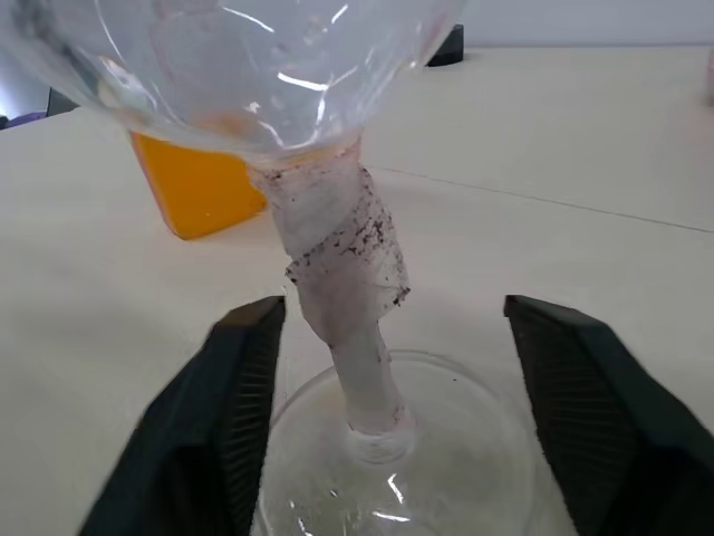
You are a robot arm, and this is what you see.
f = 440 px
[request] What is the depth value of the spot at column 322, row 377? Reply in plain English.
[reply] The camera is separated from the spot at column 322, row 377 by 14 cm.
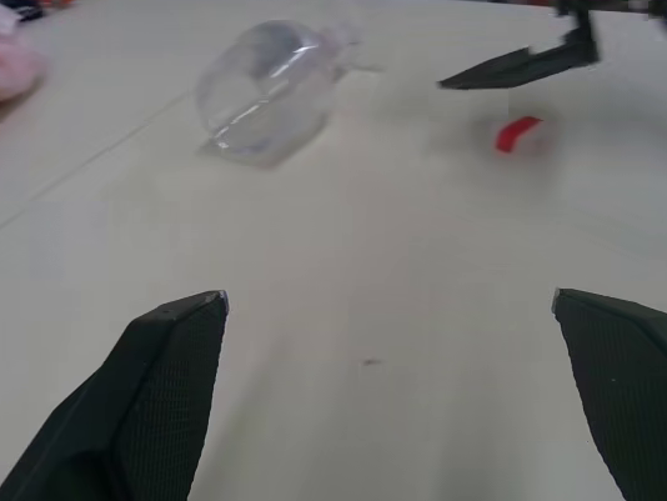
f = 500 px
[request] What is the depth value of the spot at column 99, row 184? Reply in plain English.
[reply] The camera is separated from the spot at column 99, row 184 by 30 cm.
